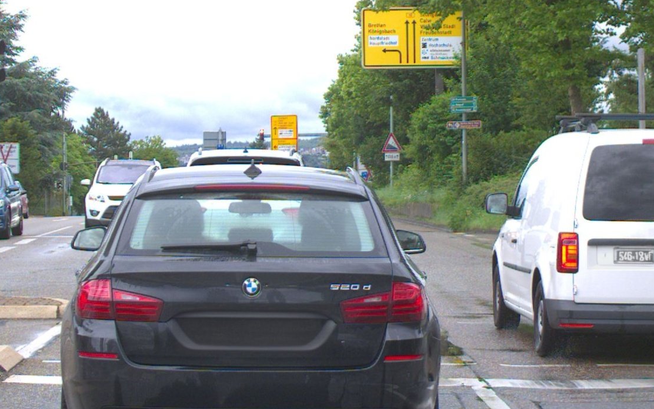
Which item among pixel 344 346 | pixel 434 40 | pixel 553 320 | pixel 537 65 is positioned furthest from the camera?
pixel 434 40

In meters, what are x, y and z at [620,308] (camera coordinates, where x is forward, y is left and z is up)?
(14.91, -2.16, -0.76)

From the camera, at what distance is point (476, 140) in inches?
2482

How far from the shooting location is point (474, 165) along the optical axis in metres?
58.0

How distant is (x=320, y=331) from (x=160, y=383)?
74 cm

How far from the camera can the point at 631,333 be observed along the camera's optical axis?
14811 mm

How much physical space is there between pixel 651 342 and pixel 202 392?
24.2 ft

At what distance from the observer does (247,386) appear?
28.6ft

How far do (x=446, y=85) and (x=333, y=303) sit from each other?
61.5 metres

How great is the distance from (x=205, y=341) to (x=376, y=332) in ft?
2.62

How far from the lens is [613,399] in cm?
1296

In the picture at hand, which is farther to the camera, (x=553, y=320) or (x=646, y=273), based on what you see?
(x=553, y=320)

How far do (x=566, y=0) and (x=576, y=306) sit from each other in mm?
39276

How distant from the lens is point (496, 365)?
15.2 metres

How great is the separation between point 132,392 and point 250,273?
0.73 meters

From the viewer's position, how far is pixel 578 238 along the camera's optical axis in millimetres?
14997

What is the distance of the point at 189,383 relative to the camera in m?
8.74

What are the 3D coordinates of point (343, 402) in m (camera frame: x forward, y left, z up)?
(8.73, -0.07, -0.85)

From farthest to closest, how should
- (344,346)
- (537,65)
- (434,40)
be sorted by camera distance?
(434,40) > (537,65) > (344,346)

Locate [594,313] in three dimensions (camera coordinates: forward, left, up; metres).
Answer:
(15.03, -1.98, -0.81)

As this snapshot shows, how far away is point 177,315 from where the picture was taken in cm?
884

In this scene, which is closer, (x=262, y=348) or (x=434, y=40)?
(x=262, y=348)

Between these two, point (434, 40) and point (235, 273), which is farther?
point (434, 40)
